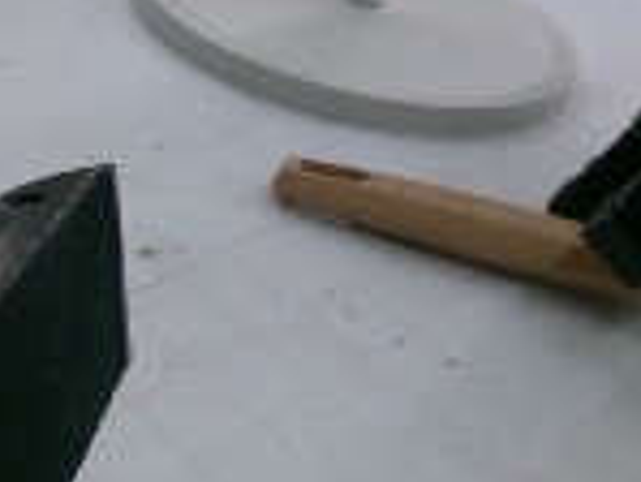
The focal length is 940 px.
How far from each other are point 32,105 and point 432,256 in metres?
0.145

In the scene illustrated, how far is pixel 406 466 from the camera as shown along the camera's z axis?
0.730ft

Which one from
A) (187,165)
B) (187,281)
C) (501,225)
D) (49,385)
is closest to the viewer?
(49,385)

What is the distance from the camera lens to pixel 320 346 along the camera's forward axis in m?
0.250

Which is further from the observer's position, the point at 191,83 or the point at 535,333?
the point at 191,83

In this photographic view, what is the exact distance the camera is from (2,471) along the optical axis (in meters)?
0.076

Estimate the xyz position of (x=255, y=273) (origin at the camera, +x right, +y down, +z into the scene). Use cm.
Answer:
(-1.8, 0.9, 27.1)

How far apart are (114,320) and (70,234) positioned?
0.018m

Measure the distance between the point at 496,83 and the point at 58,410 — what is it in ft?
1.066

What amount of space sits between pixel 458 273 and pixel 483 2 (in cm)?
22.4

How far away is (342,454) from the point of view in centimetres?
22.2

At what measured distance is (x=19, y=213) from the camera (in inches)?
3.67

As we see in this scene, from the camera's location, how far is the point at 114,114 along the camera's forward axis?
32.5 centimetres

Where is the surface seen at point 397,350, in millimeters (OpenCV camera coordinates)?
(21, 29, 256)

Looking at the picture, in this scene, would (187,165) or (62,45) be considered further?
(62,45)

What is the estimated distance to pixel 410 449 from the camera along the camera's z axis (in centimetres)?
22.8

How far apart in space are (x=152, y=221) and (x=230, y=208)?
0.026 meters

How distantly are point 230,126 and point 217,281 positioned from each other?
89 millimetres

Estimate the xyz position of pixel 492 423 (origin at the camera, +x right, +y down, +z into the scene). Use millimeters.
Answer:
(44, 47, 241)

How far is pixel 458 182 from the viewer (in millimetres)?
337

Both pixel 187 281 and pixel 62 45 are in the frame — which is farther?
pixel 62 45

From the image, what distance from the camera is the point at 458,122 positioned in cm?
36.3

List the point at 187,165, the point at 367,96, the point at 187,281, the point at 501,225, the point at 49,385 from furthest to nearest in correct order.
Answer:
the point at 367,96, the point at 187,165, the point at 501,225, the point at 187,281, the point at 49,385
